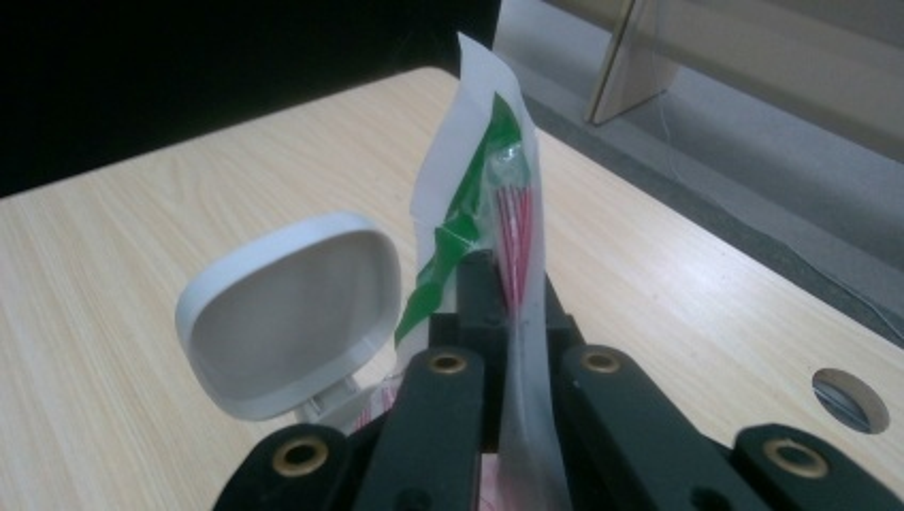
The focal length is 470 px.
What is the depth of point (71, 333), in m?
0.302
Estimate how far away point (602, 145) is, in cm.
179.5
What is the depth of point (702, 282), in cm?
39.3
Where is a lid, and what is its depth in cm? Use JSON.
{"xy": [286, 311], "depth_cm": 15.0}
